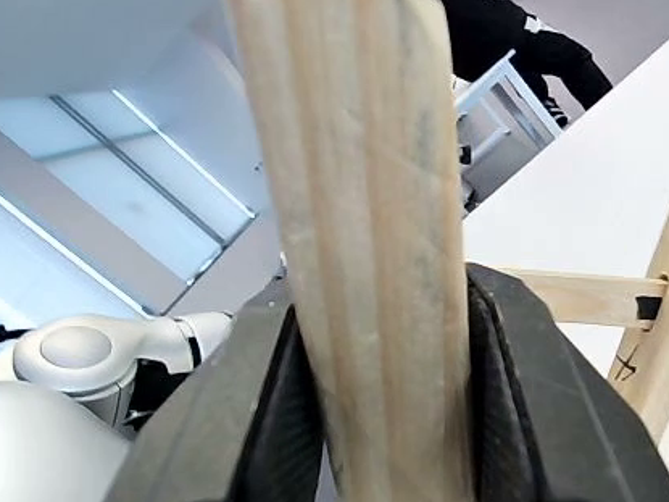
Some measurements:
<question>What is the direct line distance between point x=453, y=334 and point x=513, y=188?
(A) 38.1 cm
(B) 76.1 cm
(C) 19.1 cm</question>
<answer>B</answer>
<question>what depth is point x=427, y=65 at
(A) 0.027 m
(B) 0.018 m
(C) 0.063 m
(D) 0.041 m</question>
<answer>C</answer>
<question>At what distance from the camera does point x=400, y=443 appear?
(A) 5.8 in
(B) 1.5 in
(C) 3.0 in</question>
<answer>C</answer>
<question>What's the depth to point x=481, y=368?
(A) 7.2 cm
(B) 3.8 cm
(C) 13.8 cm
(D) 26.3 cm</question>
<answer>A</answer>
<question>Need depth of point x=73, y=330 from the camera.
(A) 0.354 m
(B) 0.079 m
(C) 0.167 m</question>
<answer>A</answer>
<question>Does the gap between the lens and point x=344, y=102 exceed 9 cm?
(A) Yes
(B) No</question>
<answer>B</answer>
